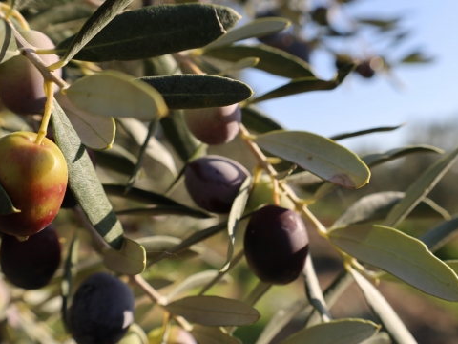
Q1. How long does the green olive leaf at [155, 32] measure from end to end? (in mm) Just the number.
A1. 46

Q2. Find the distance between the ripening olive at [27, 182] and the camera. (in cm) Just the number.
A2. 14.8

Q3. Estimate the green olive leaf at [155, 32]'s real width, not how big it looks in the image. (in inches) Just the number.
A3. 0.5

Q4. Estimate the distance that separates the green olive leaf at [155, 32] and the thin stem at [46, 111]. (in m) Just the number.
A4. 0.034

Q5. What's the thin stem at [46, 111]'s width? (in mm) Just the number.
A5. 2

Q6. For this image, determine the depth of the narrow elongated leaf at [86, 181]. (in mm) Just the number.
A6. 161

